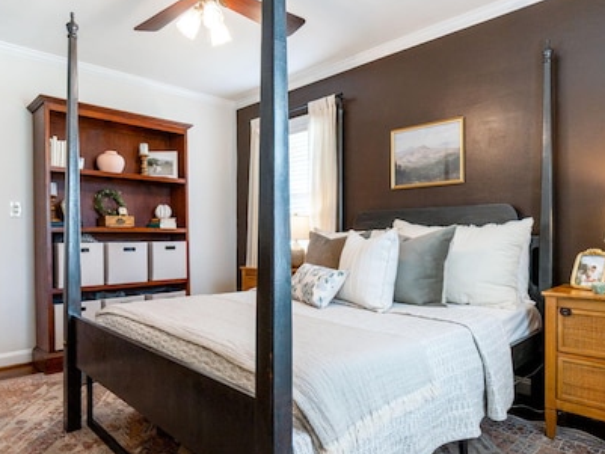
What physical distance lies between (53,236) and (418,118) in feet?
9.93

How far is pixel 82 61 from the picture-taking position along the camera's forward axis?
370 cm

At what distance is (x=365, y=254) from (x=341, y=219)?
1.39 meters

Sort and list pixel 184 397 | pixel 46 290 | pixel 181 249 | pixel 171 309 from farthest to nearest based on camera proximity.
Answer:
pixel 181 249 → pixel 46 290 → pixel 171 309 → pixel 184 397

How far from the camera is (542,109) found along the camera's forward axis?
2804 millimetres

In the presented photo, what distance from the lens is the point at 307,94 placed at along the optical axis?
166 inches

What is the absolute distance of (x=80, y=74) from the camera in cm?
377

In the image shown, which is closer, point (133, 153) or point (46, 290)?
point (46, 290)

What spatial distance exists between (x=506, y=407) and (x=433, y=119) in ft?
6.88

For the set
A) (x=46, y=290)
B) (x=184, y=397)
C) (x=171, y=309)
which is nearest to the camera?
(x=184, y=397)

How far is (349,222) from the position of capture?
376 cm

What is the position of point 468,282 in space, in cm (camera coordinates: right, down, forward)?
(92, 32, 247)

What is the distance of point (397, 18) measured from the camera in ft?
10.4

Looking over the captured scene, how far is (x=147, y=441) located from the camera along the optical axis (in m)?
2.05

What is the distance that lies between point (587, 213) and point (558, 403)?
1.10 metres

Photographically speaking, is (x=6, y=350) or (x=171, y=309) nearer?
(x=171, y=309)

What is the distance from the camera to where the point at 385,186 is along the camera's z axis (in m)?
3.54

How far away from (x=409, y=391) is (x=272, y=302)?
74cm

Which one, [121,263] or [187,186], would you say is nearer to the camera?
[121,263]

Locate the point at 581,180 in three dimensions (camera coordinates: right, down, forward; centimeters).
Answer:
(161, -26, 266)

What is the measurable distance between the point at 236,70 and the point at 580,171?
9.28 feet

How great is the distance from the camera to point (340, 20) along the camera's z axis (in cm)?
316

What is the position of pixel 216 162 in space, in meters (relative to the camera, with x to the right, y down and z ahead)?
(-0.97, -0.71, 4.82)
